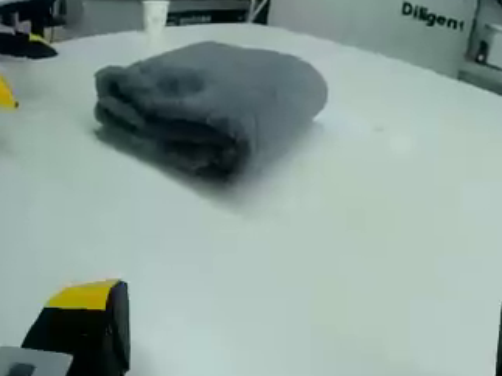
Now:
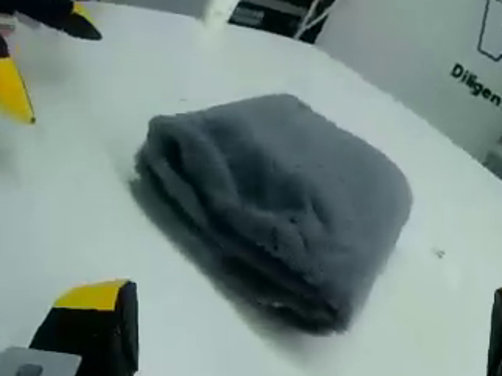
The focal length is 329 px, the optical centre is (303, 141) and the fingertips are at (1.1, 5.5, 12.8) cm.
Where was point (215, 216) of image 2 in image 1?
[149, 116]
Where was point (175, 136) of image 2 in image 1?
[114, 78]
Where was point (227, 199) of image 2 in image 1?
[154, 99]
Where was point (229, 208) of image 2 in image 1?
[157, 107]
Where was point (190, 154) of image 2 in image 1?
[124, 84]
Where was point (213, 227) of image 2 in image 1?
[148, 123]
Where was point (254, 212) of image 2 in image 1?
[171, 99]
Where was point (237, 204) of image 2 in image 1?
[162, 101]
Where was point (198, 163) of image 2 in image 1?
[130, 86]
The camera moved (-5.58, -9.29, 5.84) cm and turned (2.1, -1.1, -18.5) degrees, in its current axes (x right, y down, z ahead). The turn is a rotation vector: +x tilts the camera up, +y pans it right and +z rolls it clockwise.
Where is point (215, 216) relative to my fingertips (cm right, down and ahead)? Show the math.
Match in image 1: (149, 116)
Lens distortion: too large to triangulate
Depth ≈ 18.4 cm
Right of the camera ≈ -5.2 cm
Down from the camera ≈ 4.4 cm
From the fingertips = (right, down, depth) - fingertips = (-5.2, 4.4, 18.4) - (1.1, 5.5, 12.8) = (-6.3, -1.1, 5.6) cm
Between the fingers? no
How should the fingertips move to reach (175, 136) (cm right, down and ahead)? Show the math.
Match in image 1: (114, 78)
Lens distortion: too large to triangulate
Depth ≈ 19.5 cm
Right of the camera ≈ -8.0 cm
Down from the camera ≈ -0.3 cm
From the fingertips = (right, down, depth) - fingertips = (-8.0, -0.3, 19.5) - (1.1, 5.5, 12.8) = (-9.1, -5.8, 6.7) cm
Between the fingers? no
